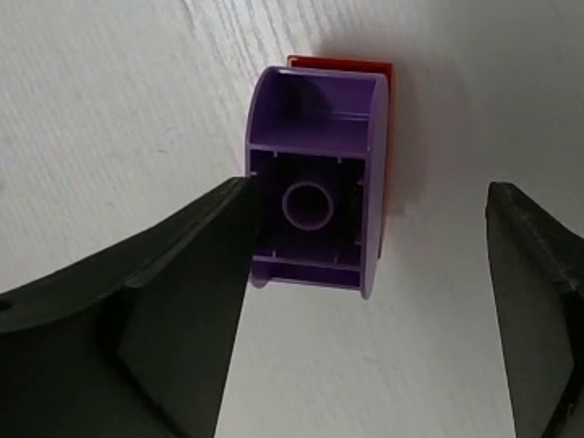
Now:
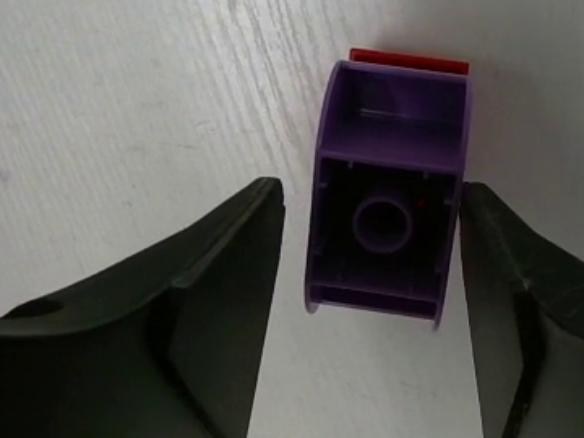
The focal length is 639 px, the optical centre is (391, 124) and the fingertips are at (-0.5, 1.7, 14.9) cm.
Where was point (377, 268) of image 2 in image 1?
[306, 244]
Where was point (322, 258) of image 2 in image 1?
[259, 238]
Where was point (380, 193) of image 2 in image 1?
[304, 178]
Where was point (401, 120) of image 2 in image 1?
[320, 115]
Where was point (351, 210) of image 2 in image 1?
[280, 194]
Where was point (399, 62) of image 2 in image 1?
[325, 65]
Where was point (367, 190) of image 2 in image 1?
[293, 176]
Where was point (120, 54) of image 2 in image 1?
[96, 71]
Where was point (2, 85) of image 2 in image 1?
out of view
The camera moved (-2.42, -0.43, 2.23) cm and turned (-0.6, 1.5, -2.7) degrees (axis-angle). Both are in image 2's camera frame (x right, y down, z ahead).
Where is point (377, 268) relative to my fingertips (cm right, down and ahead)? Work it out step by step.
Match in image 1: (306, 244)
Lens distortion: small
Without the rotation = (306, 244) rotated by (0.6, -1.5, 2.7) degrees = (284, 233)
Disparity in x = 284 - 377 = -93 px
Pixels from centre = 284 - 391 = -107 px
Depth = (focal length * move right - pixels from centre * move ahead) / disparity = (639 * (-2.42) - (-107) * 2.23) / (-93) = (-1546.38 - (-238.61)) / (-93) = -1307.77 / (-93) = 14.1 cm
Right of the camera = (x - centre x) * depth / focal length = (377 - 391) * 14.1 / 639 = -0.3 cm
Down from the camera = (y - centre y) * depth / focal length = (268 - 124) * 14.1 / 639 = 3.2 cm
From the fingertips = (right, down, depth) - fingertips = (-0.3, 3.2, 14.1) - (-0.5, 1.7, 14.9) = (0.2, 1.5, -0.8) cm
Between the fingers? yes
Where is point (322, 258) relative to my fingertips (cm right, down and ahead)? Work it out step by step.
Match in image 1: (259, 238)
Lens distortion: small
Without the rotation = (259, 238) rotated by (0.6, -1.5, 2.7) degrees = (237, 225)
Disparity in x = 237 - 322 = -85 px
Pixels from centre = 237 - 391 = -154 px
Depth = (focal length * move right - pixels from centre * move ahead) / disparity = (639 * (-2.42) - (-154) * 2.23) / (-85) = (-1546.38 - (-343.42)) / (-85) = -1202.96 / (-85) = 14.2 cm
Right of the camera = (x - centre x) * depth / focal length = (322 - 391) * 14.2 / 639 = -1.5 cm
Down from the camera = (y - centre y) * depth / focal length = (258 - 124) * 14.2 / 639 = 3.0 cm
From the fingertips = (right, down, depth) - fingertips = (-1.5, 3.0, 14.2) - (-0.5, 1.7, 14.9) = (-1.0, 1.3, -0.7) cm
Between the fingers? yes
